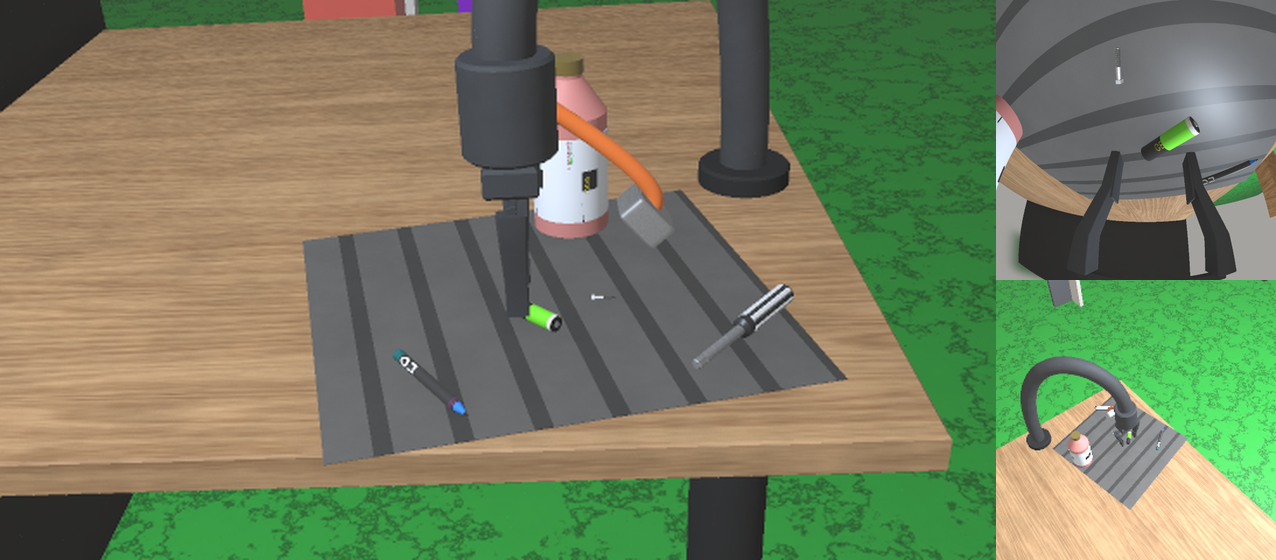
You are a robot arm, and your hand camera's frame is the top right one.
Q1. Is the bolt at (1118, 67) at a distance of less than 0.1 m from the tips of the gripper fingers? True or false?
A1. true

